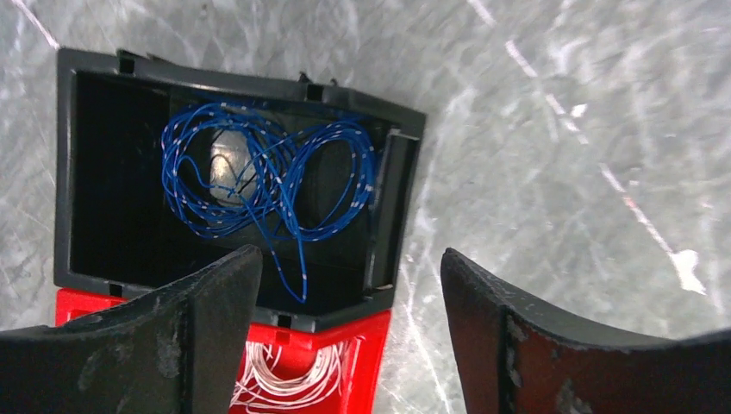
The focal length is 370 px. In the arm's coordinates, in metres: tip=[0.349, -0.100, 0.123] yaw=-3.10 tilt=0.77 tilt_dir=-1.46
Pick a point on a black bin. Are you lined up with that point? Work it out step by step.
Black bin: pixel (128, 249)
Spot straight below the gripper: (367, 217)
Error right in the picture ~ -0.141 m
Error up in the picture ~ -0.016 m
Picture right, in the arm's axes = (cos(yaw), sin(yaw)) = (cos(-3.10), sin(-3.10)) = (-0.999, -0.042)
Picture up, in the arm's axes = (-sin(yaw), cos(yaw)) = (0.042, -0.999)
Move = error right * picture right + error up * picture up = -0.141 * (-0.999, -0.042) + (-0.016) * (0.042, -0.999) = (0.140, 0.022) m
Target = tip + move = (0.349, -0.100) + (0.140, 0.022) = (0.489, -0.078) m
Distance to move = sqrt(0.140**2 + 0.022**2) = 0.142 m
Lined up (within 0.02 m)? 0.142 >= 0.02, so no
